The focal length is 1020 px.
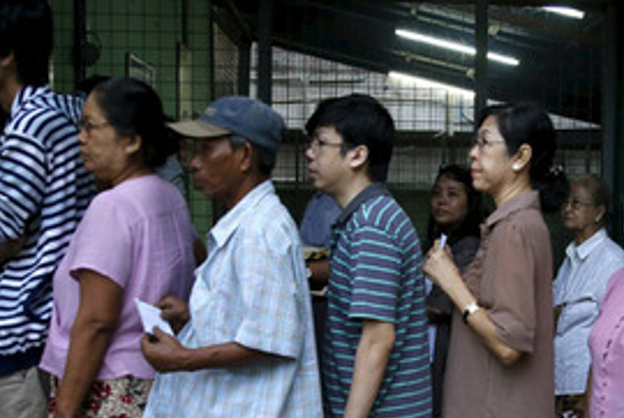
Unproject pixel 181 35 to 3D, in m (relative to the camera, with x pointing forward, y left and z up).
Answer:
(8.79, 1.03, 1.39)

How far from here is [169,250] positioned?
3109mm

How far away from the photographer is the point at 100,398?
307cm

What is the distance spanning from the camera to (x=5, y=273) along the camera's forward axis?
343 centimetres

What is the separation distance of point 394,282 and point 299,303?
0.88 feet

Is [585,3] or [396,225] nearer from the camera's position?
[396,225]

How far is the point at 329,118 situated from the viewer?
9.76 ft

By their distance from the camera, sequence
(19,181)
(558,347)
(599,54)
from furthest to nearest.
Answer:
(599,54)
(558,347)
(19,181)

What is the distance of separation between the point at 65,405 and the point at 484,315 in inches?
47.9

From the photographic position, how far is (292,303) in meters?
2.81

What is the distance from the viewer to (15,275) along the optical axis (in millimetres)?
3400

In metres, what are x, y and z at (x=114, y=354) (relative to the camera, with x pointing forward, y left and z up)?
(3.08, 0.57, -0.43)

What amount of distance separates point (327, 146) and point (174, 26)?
6.00m

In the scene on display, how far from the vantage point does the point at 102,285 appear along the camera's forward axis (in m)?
2.96

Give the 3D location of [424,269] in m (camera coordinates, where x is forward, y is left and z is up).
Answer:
(2.97, -0.33, -0.17)

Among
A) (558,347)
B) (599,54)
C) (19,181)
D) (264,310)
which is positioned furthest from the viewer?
(599,54)

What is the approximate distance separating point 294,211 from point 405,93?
3.09 ft

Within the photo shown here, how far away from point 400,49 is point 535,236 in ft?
21.1

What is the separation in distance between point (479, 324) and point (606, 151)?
98.9 inches

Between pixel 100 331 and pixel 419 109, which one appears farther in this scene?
pixel 419 109

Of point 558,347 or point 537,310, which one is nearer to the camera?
point 537,310

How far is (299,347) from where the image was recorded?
9.24 feet

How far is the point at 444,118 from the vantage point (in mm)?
5615
